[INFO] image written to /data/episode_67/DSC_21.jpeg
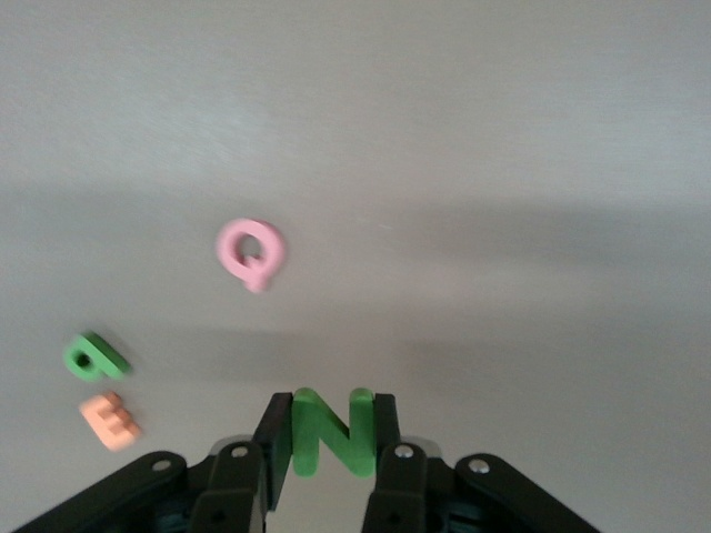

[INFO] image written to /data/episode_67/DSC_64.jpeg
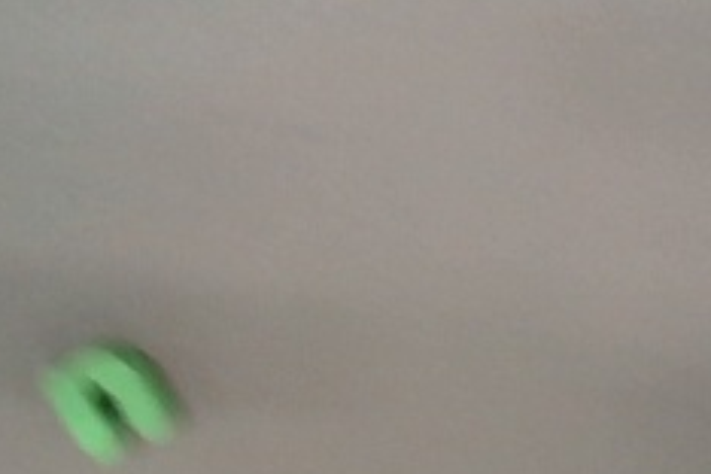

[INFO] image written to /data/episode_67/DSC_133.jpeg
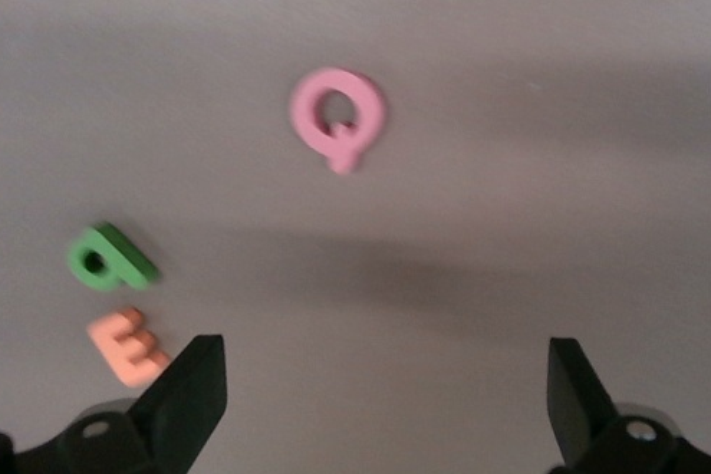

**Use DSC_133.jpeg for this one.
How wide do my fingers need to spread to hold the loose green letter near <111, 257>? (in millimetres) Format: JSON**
{"value_mm": 31}

